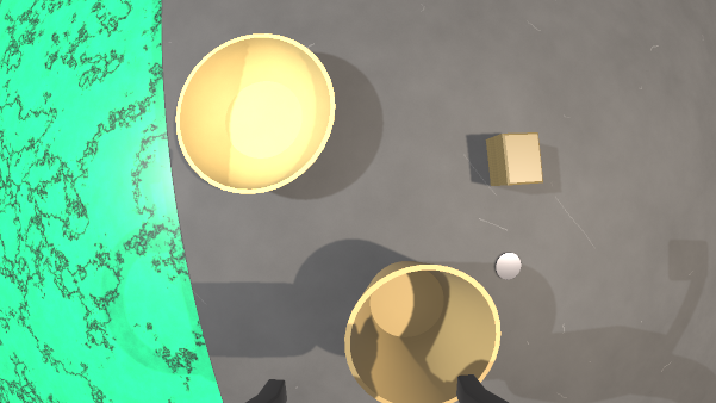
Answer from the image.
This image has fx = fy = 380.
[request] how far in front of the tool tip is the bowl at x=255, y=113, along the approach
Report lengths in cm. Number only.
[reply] 10.4
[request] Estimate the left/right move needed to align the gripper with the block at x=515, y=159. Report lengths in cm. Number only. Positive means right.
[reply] 9.7
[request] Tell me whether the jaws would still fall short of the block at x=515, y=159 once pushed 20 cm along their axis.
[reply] no
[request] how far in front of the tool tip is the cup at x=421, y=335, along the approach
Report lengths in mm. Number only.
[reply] 103
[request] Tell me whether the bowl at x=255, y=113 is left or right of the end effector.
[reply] left
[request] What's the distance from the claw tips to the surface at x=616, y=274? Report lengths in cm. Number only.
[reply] 25.0
